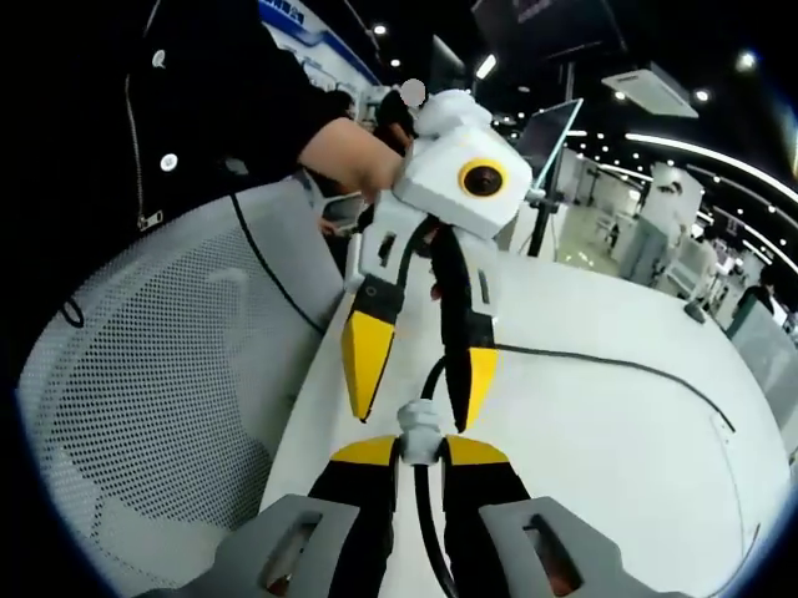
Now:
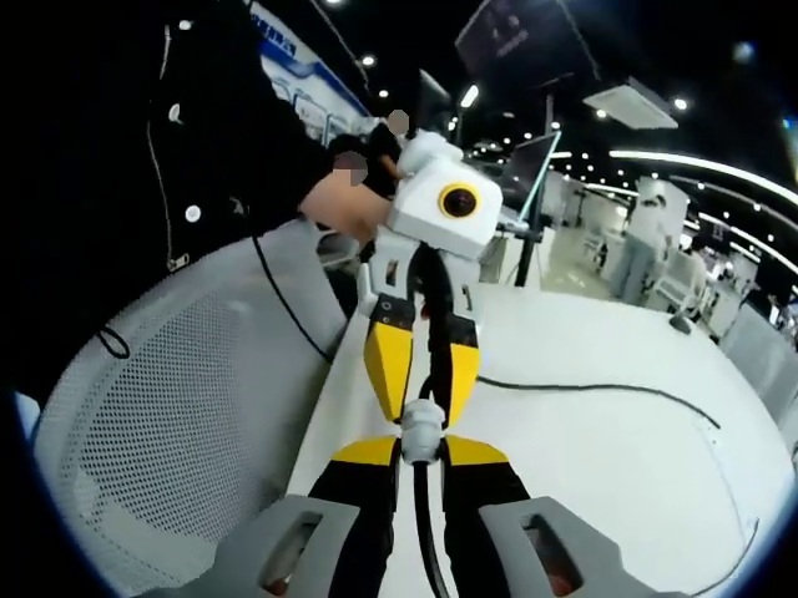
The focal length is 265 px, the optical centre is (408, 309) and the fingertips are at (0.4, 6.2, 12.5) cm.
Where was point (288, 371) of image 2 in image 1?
[274, 343]
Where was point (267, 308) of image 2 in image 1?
[249, 274]
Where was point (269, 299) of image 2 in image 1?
[251, 264]
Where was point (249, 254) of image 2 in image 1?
[228, 215]
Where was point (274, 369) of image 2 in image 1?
[258, 341]
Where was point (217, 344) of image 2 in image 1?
[193, 314]
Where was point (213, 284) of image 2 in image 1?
[189, 248]
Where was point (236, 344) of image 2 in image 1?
[217, 313]
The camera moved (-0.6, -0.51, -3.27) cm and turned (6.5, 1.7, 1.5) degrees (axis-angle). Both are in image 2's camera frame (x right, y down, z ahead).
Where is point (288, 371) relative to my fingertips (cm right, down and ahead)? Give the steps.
Match in image 1: (274, 343)
Lens distortion: small
With the camera's turn undone = (274, 343) rotated by (-6.5, -1.7, -1.5) degrees = (262, 379)
Parallax in x = 262 − 288 = -26 px
Pixels from centre = 262 − 408 = -146 px
Depth = (focal length × move right − pixels from centre × move ahead) / parallax = (265 × (-0.6) − (-146) × (-3.27)) / (-26) = (-159 − 477.42) / (-26) = -636.42 / (-26) = 24.5 cm
Right of the camera ≈ -12.2 cm
Down from the camera ≈ 6.4 cm
Offset = (right, down, depth) − fingertips = (-12.2, 6.4, 24.5) − (0.4, 6.2, 12.5) = (-12.6, 0.2, 12.0) cm
Between the fingers? no
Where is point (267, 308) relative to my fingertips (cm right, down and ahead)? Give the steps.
Match in image 1: (249, 274)
Lens distortion: too large to triangulate
Depth by eye ≈ 24.5 cm
Right of the camera ≈ -14.5 cm
Down from the camera ≈ -0.1 cm
Offset = (right, down, depth) − fingertips = (-14.5, -0.1, 24.5) − (0.4, 6.2, 12.5) = (-14.9, -6.3, 12.0) cm
Between the fingers? no
